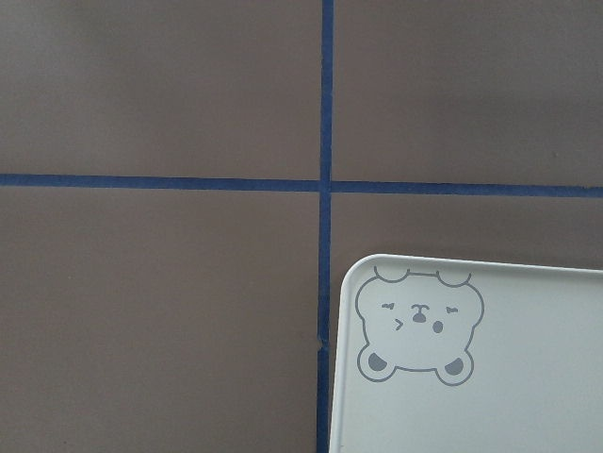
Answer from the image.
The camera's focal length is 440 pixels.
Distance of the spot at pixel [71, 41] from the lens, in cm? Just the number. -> 37.2
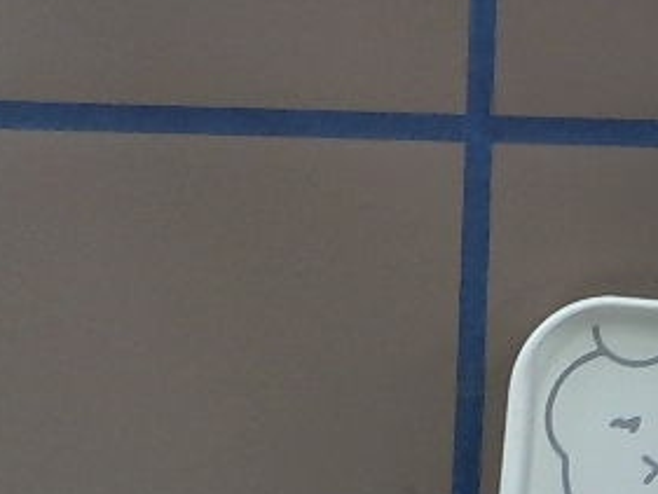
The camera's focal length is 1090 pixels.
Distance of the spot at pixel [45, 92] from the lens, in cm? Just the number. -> 39.5
